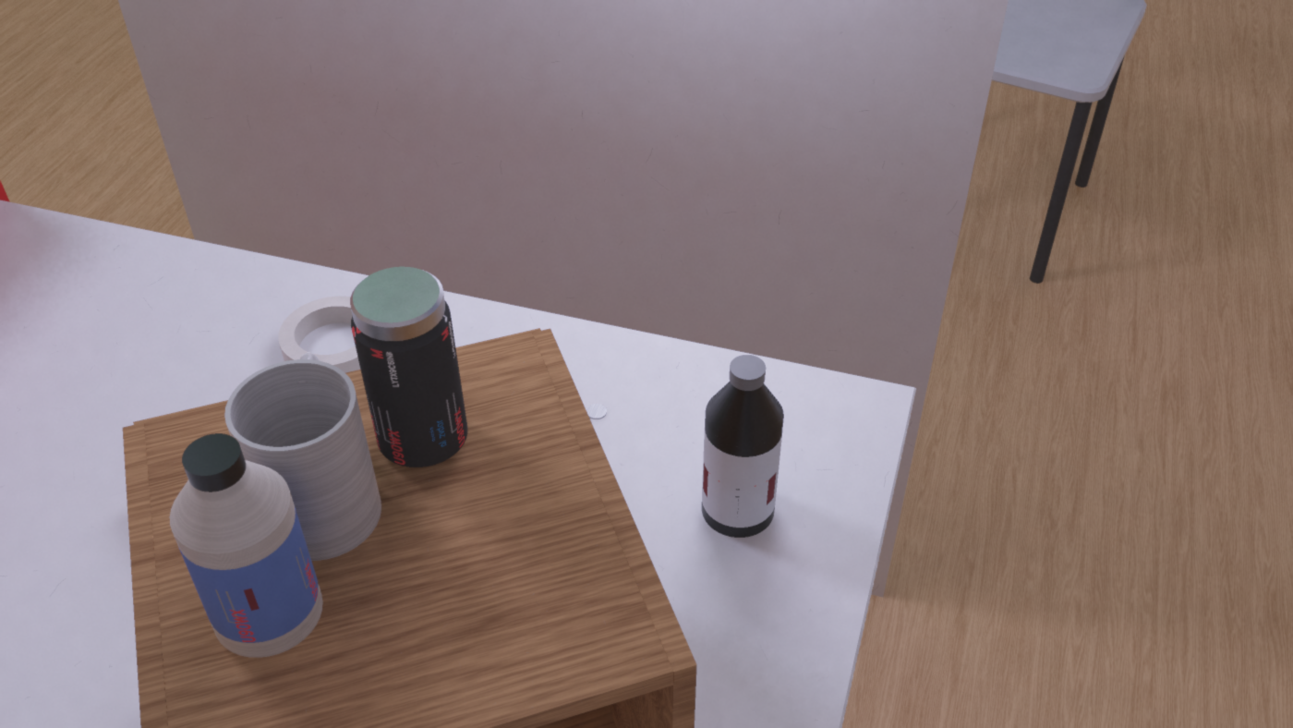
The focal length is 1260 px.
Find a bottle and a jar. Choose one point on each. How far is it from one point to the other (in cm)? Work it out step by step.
Bottle: pixel (245, 550), depth ≈ 66.9 cm
Jar: pixel (409, 366), depth ≈ 76.8 cm
Difference across the image ≈ 11.9 cm
Depth difference = 76.8 - 66.9 = 9.9 cm
Straight-line distance = √(difference across the image² + depth difference²) = √(11.9² + 9.9²) = 15.5 cm
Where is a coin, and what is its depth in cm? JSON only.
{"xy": [597, 411], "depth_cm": 125.6}
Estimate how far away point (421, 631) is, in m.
0.745
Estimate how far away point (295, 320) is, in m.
1.325
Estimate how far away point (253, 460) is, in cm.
72.5
